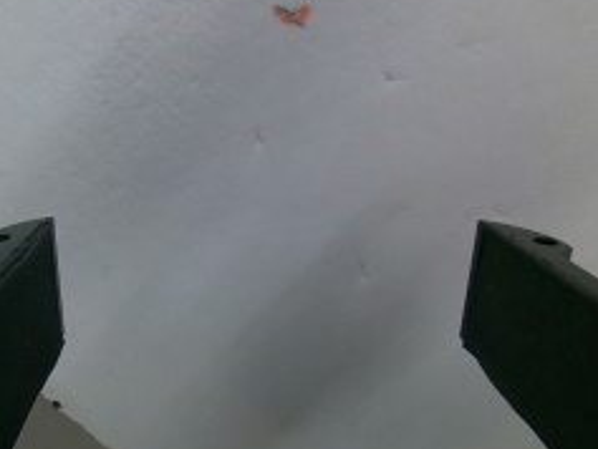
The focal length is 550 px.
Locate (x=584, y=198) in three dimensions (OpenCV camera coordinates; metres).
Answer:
(0.069, -0.007, 0.146)

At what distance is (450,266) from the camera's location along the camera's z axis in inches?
5.98

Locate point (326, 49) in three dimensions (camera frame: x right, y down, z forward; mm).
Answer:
(7, -46, 145)

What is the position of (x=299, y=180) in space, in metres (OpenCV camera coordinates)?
(-0.001, -0.012, 0.152)

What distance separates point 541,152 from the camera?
14.6 cm

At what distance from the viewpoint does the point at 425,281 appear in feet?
0.502

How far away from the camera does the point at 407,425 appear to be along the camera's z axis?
0.525 ft

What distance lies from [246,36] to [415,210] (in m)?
0.064

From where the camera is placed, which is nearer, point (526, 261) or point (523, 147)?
point (526, 261)

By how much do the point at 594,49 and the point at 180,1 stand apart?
103mm

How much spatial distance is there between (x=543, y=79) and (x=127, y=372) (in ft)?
0.460

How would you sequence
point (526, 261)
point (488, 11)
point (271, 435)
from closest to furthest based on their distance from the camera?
point (526, 261)
point (488, 11)
point (271, 435)

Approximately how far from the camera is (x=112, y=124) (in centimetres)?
15.4

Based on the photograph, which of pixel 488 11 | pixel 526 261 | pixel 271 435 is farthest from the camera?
pixel 271 435

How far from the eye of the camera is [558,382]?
3.31 inches

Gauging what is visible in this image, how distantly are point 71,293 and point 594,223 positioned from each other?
145 mm

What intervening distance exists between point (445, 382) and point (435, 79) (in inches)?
3.17

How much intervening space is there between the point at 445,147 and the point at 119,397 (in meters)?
0.121

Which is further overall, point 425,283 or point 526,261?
point 425,283

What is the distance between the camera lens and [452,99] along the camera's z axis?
14.5 cm

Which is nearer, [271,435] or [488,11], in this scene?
[488,11]

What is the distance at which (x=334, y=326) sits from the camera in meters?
0.157

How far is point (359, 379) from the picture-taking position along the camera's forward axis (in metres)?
0.159
